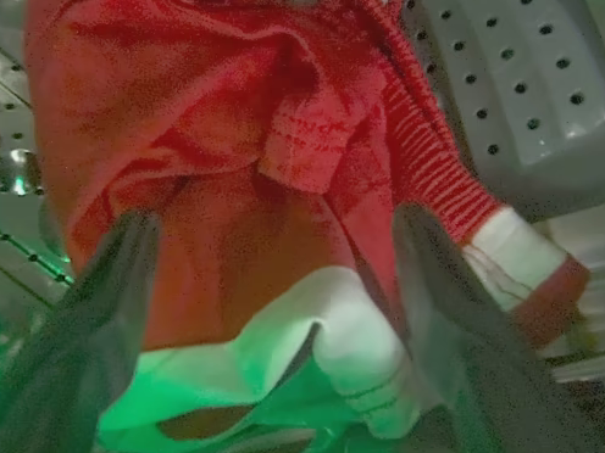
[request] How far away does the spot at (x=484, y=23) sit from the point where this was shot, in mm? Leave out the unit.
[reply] 208
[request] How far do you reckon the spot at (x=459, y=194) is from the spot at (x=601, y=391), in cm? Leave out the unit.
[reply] 8.9
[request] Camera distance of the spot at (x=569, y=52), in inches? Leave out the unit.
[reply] 7.8
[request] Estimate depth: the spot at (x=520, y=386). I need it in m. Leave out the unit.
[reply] 0.072
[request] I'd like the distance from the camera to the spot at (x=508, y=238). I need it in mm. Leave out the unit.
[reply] 197
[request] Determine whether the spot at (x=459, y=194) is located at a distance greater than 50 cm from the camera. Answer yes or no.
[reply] no
